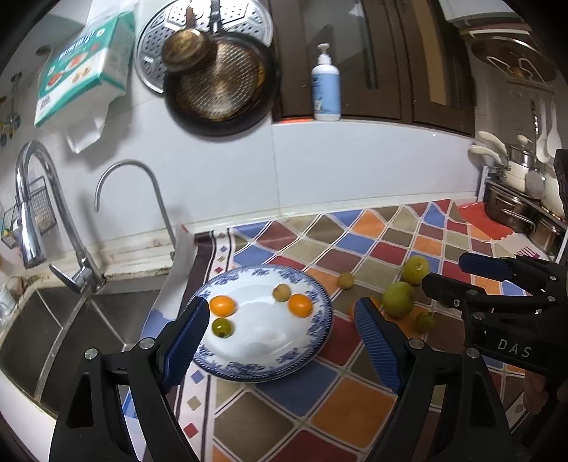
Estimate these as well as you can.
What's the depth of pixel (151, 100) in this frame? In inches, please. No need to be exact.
around 13 in

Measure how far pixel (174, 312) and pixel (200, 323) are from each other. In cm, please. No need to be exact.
around 28 cm

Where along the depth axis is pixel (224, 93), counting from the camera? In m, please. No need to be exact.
around 0.31 m

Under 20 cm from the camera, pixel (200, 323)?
yes

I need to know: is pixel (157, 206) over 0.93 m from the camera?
no

